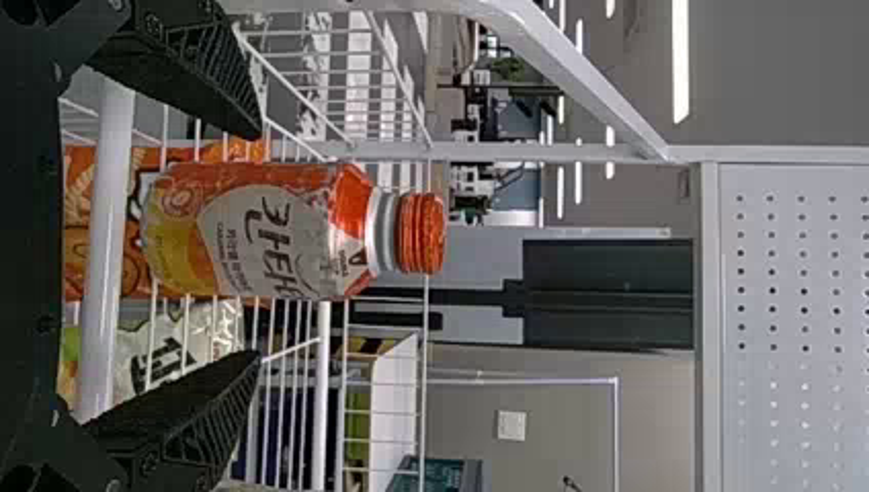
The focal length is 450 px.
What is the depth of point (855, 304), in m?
0.369
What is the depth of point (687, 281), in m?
1.288
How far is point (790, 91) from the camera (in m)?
2.424
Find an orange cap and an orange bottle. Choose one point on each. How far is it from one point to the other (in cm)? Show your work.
Orange cap: pixel (421, 228), depth ~ 19.2 cm
Orange bottle: pixel (261, 230), depth ~ 18.3 cm
Difference in the image plane ~ 6.6 cm
Depth difference = 19.2 - 18.3 = 0.9 cm
Total distance = sqrt(difference in the image plane**2 + depth difference**2) = sqrt(6.6**2 + 0.9**2) = 6.7 cm
